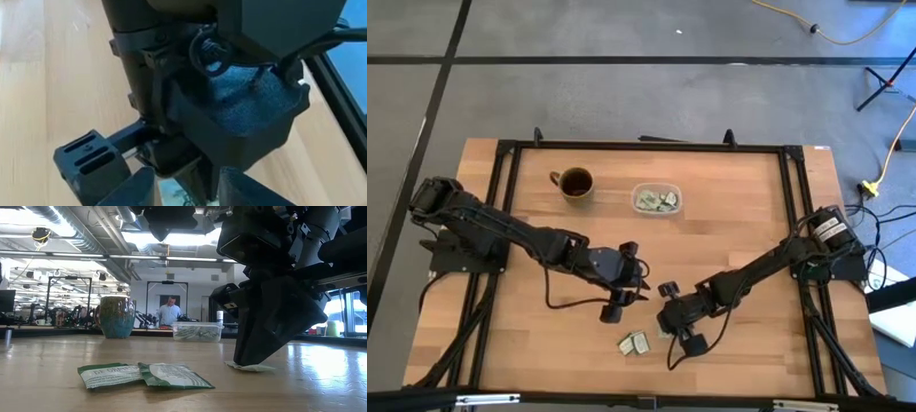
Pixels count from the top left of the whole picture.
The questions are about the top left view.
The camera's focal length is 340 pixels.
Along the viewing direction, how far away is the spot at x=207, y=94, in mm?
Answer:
187 mm
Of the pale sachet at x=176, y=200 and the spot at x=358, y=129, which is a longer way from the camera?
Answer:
the spot at x=358, y=129
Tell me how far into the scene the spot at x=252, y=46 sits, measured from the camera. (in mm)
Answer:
132 mm
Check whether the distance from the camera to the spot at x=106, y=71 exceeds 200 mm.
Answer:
yes
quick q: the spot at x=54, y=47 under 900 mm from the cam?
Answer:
yes
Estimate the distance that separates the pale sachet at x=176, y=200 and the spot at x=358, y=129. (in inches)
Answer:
7.7 in
